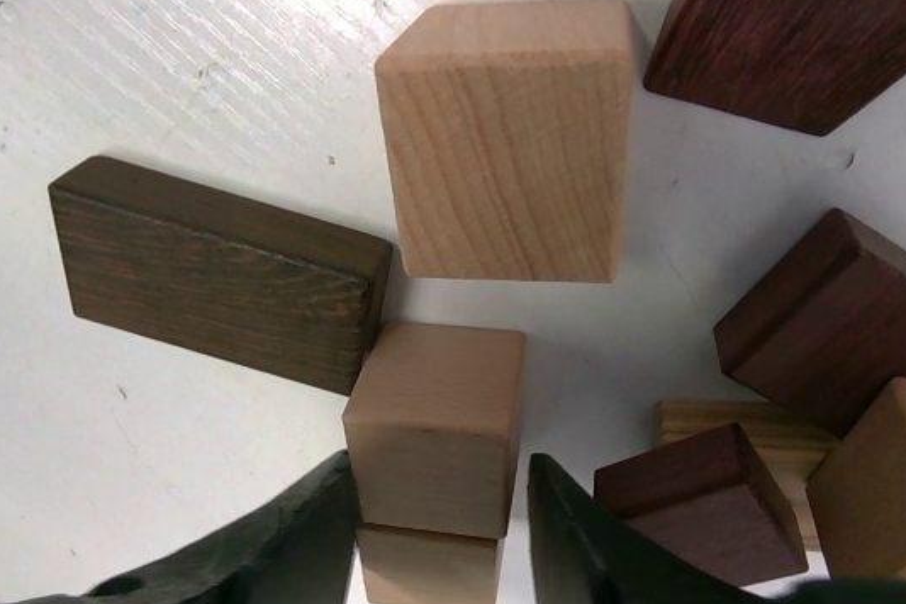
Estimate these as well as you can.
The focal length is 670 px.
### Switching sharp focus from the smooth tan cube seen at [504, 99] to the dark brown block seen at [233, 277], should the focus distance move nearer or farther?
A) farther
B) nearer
A)

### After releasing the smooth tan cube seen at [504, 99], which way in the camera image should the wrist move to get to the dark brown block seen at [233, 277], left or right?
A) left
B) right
A)

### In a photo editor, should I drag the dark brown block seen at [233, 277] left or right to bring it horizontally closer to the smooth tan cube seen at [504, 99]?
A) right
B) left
A)

